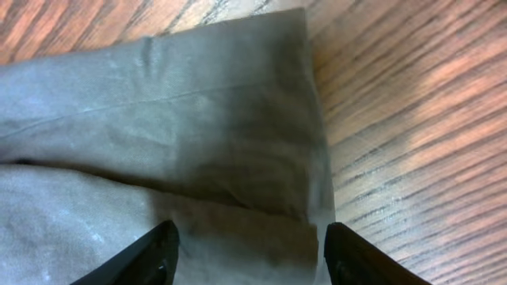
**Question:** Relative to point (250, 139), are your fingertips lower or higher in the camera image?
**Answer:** lower

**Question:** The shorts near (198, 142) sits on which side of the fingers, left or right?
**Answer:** left

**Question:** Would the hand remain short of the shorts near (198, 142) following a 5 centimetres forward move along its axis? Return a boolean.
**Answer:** false

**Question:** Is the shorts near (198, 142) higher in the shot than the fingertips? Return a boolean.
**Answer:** true

